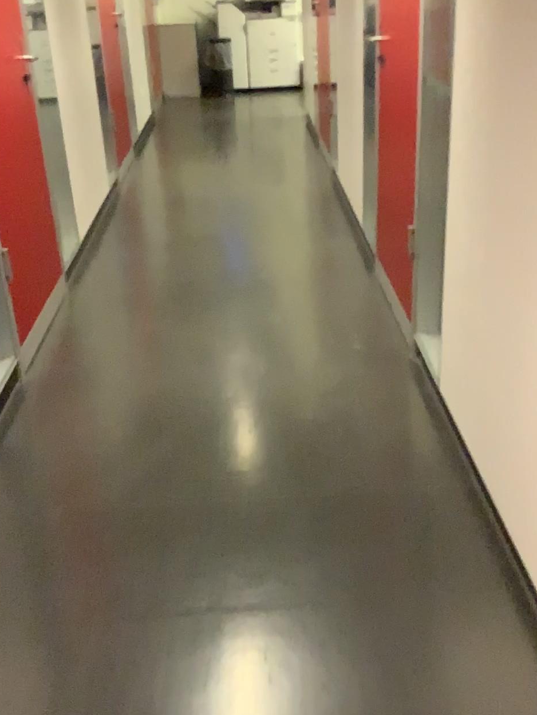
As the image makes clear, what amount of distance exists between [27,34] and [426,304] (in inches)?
80.6

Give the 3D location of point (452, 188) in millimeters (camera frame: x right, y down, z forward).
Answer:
(558, -514, 2762)

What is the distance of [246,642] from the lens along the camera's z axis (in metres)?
2.01

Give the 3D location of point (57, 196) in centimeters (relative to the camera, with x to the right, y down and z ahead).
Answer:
(-99, -75, 426)

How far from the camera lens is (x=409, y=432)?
9.52 ft

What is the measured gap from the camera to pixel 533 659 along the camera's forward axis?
192 cm

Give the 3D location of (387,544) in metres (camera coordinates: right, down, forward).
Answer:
(0.31, 0.49, 2.35)

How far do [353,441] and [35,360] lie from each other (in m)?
1.42

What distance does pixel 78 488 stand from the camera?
2689 mm

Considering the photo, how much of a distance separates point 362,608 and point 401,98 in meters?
2.03

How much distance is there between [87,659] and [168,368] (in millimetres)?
1613

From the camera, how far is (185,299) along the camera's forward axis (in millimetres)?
4205

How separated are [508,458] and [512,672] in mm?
492

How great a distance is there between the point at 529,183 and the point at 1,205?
2.15 metres

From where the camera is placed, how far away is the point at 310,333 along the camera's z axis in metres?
3.74

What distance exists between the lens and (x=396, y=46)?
11.3 ft

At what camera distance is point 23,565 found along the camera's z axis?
2332mm

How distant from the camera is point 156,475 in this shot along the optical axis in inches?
108
